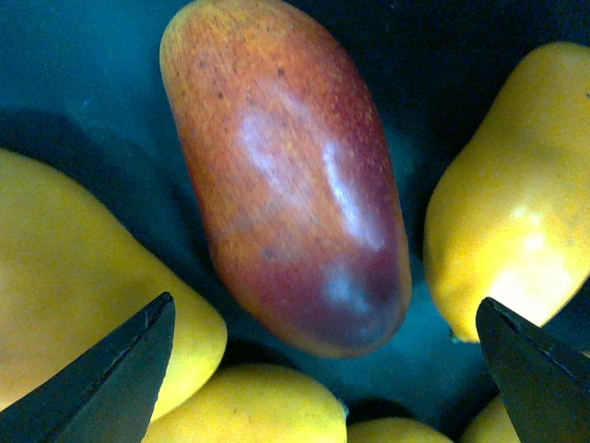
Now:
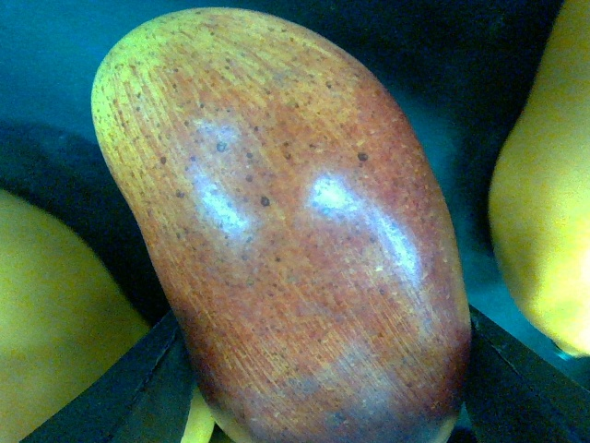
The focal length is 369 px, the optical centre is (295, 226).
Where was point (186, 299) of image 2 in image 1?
moved
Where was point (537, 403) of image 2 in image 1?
on the gripper
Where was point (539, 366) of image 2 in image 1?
on the gripper
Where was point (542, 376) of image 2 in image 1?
on the gripper
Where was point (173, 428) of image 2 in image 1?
on the gripper
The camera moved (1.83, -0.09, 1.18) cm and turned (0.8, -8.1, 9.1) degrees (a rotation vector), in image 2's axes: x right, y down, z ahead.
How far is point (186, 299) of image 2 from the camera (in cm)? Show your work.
Same point in image 1: it moved, so can't triangulate
Depth ≈ 7.0 cm
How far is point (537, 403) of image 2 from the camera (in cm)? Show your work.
Same point in image 1: it moves with the camera, so can't triangulate
Depth ≈ 6.6 cm
